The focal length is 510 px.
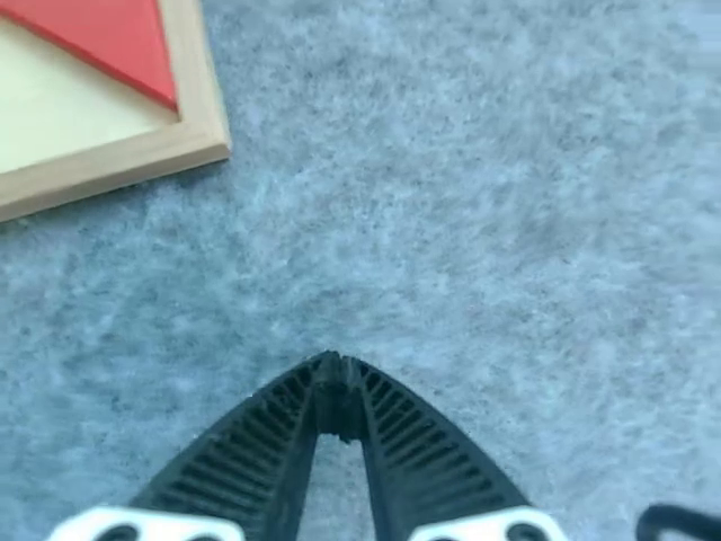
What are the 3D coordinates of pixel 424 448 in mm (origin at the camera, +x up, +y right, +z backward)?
(-32, 9, -93)

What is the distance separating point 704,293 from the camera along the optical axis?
134 millimetres

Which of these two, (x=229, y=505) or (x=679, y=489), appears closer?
(x=229, y=505)

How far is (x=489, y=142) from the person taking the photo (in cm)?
14.2

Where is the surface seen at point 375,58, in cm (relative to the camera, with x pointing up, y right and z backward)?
(6.1, 0.1, -14.7)

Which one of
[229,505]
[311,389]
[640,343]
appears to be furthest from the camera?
[640,343]

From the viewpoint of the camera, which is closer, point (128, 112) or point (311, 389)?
point (311, 389)

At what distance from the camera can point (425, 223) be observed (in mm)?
140

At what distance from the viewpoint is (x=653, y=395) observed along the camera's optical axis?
13.2 cm

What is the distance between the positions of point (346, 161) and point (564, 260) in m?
0.066

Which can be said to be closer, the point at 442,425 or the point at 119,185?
the point at 442,425

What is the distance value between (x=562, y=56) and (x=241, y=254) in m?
0.106

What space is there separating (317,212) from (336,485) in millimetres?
72

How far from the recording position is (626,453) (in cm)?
13.0

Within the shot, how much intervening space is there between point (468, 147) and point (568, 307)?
5.1 centimetres

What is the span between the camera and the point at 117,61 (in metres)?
0.139

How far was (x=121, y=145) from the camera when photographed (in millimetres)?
136

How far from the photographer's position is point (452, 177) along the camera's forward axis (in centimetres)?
14.1

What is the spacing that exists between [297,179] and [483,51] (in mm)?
65

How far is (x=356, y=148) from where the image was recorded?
0.143m

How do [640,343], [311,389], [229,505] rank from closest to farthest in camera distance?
[229,505] → [311,389] → [640,343]

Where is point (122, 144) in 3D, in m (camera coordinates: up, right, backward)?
(0.034, -0.067, -0.136)
